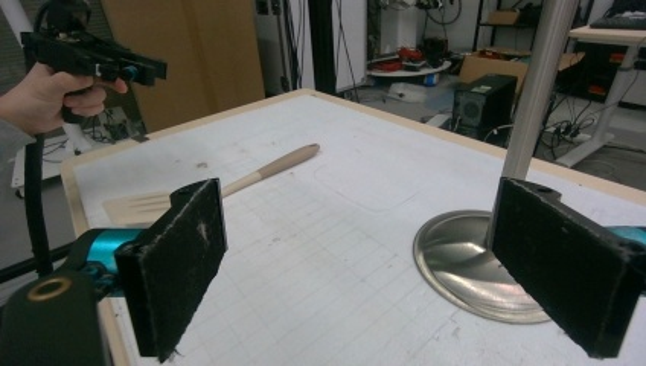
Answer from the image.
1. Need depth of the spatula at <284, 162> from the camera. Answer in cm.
Around 50.1 cm.
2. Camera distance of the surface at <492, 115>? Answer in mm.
Around 1763 mm.
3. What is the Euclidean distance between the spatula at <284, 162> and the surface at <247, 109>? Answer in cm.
Around 32.1 cm.
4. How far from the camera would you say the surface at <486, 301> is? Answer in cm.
Around 27.8 cm.
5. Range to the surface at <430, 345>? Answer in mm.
Around 253 mm.
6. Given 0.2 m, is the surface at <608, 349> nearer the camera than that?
Yes.
